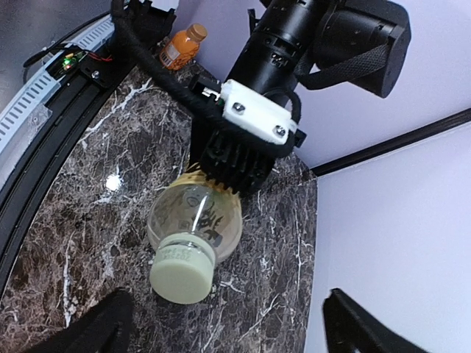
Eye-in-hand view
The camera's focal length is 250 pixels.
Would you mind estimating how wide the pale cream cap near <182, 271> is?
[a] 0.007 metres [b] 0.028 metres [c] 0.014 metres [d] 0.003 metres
[b] 0.028 metres
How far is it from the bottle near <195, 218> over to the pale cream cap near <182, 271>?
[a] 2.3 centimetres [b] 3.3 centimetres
[b] 3.3 centimetres
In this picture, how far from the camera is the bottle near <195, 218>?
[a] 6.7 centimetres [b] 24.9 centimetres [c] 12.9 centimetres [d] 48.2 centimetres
[c] 12.9 centimetres
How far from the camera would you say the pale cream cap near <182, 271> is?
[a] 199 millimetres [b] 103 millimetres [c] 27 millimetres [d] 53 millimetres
[b] 103 millimetres
